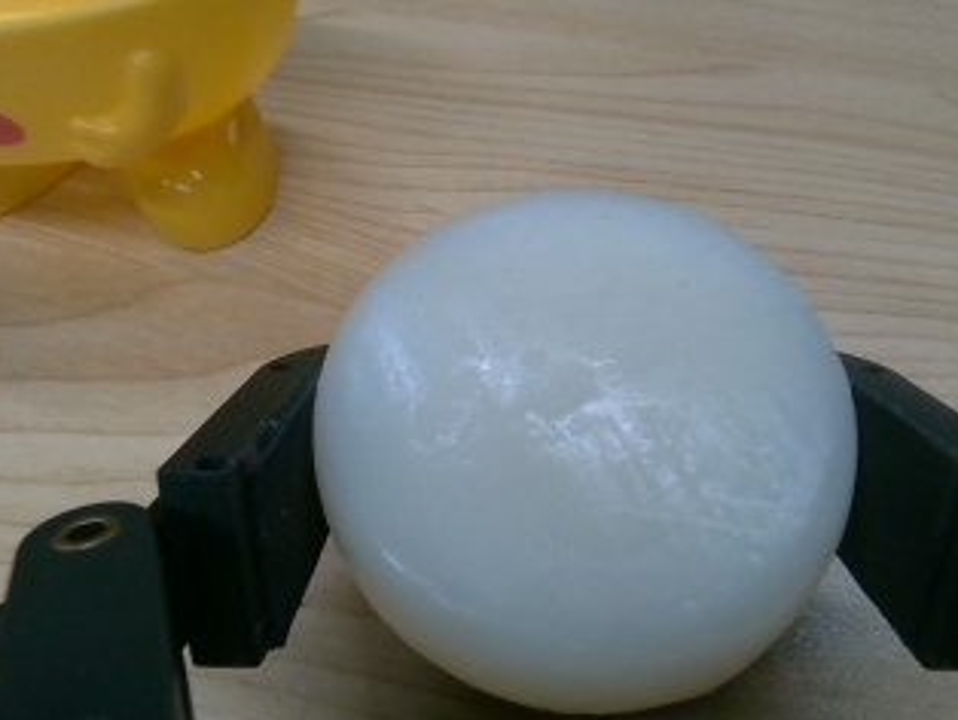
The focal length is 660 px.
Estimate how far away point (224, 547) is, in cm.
6.8
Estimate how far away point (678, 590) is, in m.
0.065
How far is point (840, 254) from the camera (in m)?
0.137
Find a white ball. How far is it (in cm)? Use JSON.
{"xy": [587, 410], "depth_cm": 7.1}
